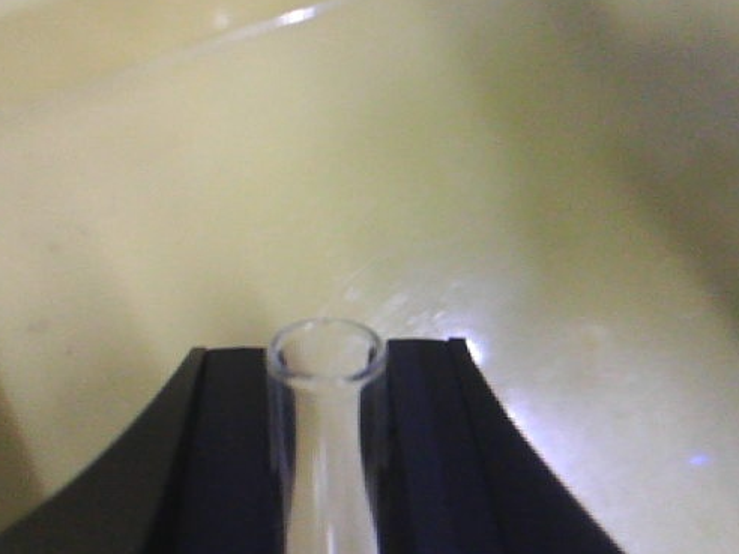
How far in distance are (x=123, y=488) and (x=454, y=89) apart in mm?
153

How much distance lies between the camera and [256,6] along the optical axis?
19.0cm

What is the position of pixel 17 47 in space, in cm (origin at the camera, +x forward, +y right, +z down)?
(16.7, -8.3, -5.4)

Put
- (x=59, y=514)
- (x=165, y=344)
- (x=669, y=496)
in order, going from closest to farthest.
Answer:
(x=59, y=514) → (x=165, y=344) → (x=669, y=496)

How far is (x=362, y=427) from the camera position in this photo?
11.0 centimetres

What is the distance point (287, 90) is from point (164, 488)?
136 mm

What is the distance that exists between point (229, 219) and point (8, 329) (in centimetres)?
5.7

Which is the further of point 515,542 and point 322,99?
point 322,99

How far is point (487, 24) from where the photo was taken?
206 mm

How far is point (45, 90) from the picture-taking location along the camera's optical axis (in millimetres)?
176

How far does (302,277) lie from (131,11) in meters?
0.078

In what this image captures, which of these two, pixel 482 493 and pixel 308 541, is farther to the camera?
pixel 308 541

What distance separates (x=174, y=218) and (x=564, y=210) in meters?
0.103

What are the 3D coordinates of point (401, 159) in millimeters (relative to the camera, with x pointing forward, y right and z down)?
(195, 9, -31)

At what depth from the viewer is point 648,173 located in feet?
0.684

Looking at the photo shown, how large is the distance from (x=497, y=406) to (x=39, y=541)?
0.054 metres

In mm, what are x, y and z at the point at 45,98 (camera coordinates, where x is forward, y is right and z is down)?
(176, -80, -44)

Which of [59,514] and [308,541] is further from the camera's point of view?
[308,541]

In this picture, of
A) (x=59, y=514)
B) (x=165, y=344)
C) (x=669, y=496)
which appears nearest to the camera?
(x=59, y=514)

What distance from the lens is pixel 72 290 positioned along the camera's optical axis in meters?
0.172

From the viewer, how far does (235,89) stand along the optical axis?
0.189 meters

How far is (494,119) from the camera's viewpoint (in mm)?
202

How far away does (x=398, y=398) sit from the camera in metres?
0.094
